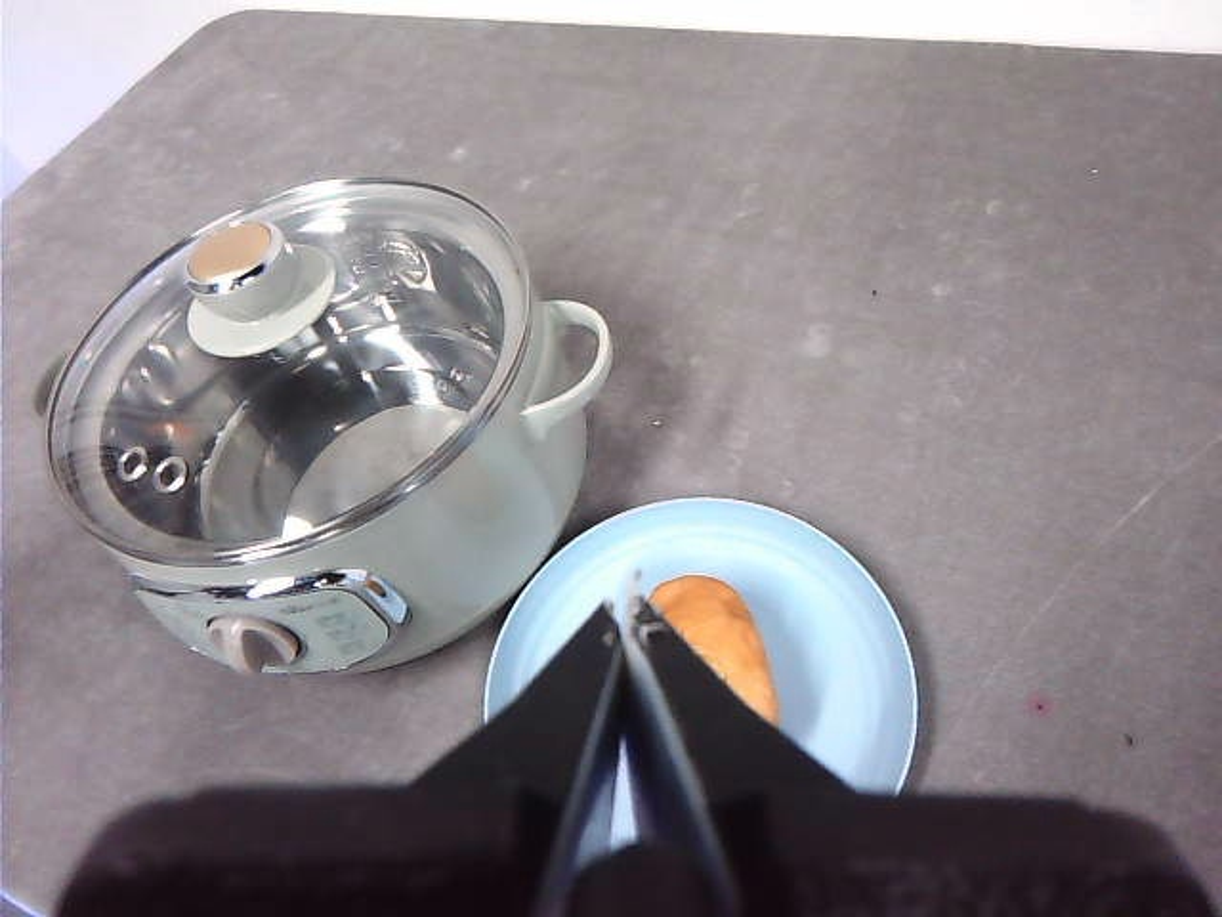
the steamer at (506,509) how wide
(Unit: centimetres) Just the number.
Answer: 23.5
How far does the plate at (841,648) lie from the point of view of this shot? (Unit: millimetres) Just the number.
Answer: 423
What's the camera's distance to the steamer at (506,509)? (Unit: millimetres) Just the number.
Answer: 412
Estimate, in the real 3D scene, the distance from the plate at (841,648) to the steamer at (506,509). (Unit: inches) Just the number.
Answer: 7.0
